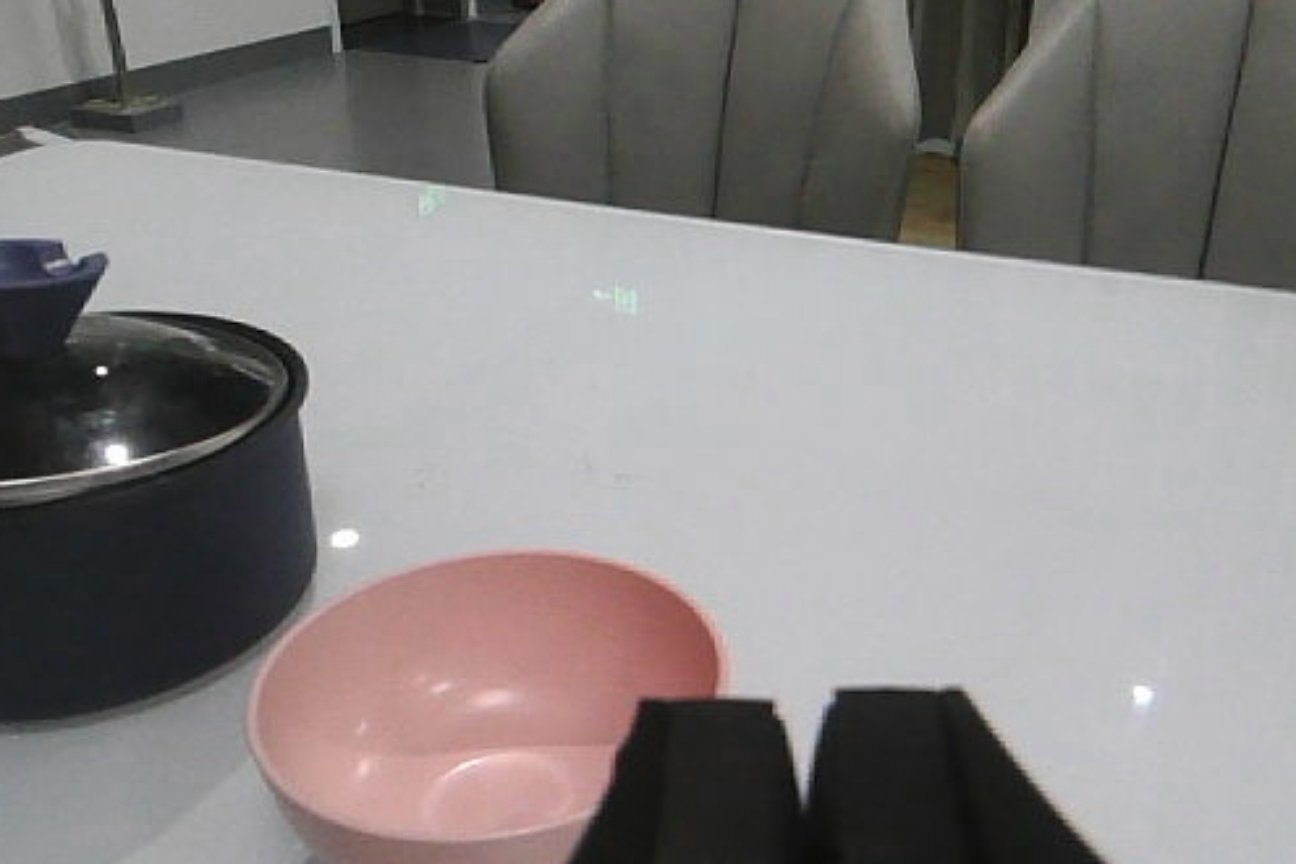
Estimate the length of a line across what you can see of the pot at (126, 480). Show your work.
Physical size ~ 14.6 cm
Edges: (129, 315), (129, 700)
Apparent size = 700 - 315 = 385 px
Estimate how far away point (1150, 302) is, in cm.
83.8
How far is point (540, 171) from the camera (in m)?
1.401
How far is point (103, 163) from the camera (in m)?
1.034
